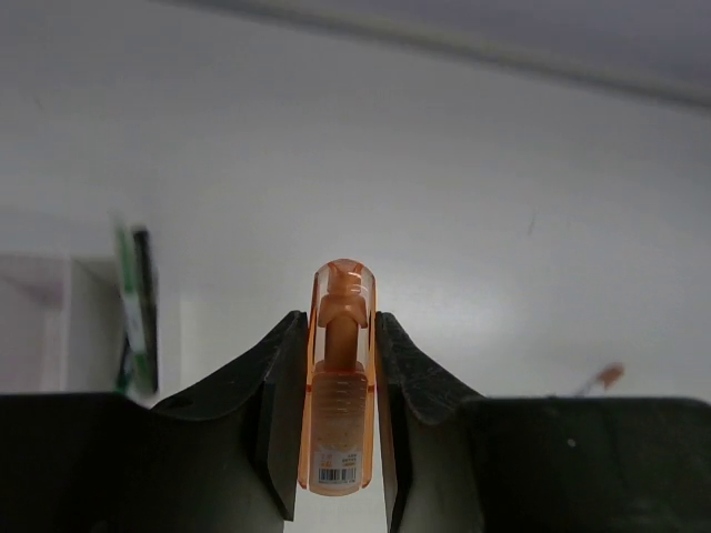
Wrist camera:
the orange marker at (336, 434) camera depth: 14.8 cm.
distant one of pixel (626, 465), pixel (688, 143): Pixel (688, 143).
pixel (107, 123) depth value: 35.8 cm.
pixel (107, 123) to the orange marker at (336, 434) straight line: 34.2 cm.
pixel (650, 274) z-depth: 43.9 cm.
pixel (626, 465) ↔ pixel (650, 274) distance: 49.5 cm.
